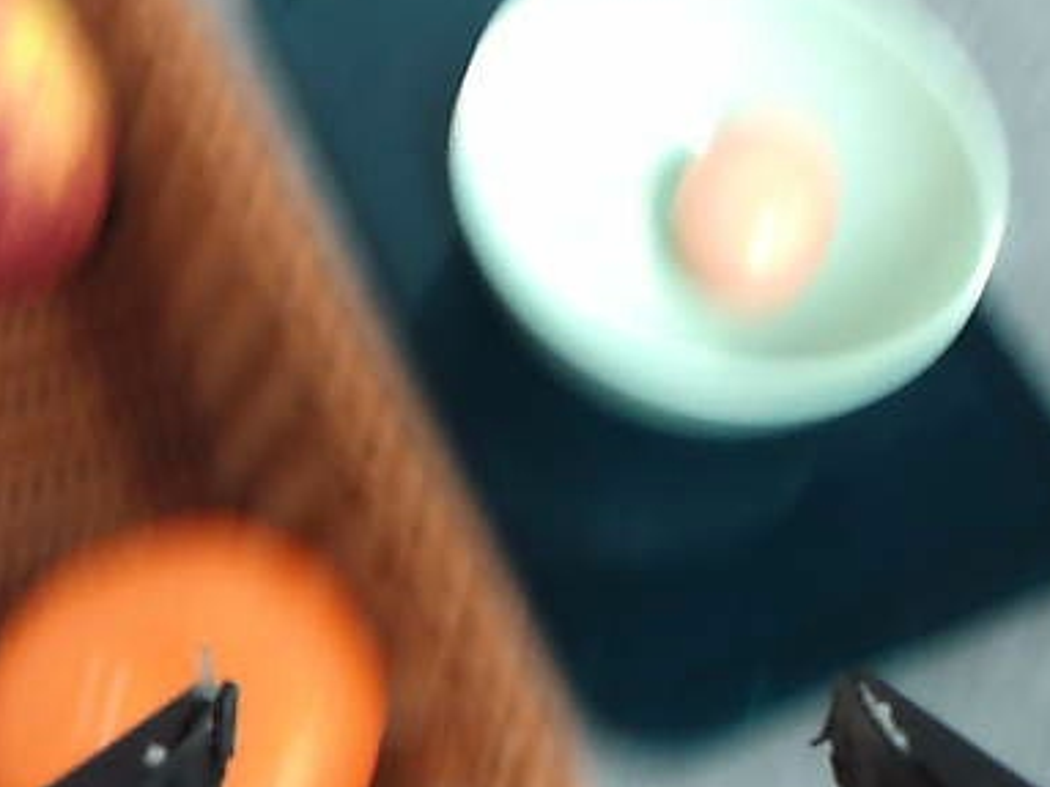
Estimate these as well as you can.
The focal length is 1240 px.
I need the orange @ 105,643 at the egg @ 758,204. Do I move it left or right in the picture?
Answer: right
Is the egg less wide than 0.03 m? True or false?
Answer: false
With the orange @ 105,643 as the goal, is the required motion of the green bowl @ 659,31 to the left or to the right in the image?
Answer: left
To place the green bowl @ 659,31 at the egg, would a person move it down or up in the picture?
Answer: down
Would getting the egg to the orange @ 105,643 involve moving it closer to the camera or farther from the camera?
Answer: closer
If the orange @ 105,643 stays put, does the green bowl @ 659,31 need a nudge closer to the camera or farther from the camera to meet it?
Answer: closer
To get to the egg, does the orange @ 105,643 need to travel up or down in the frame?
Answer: up
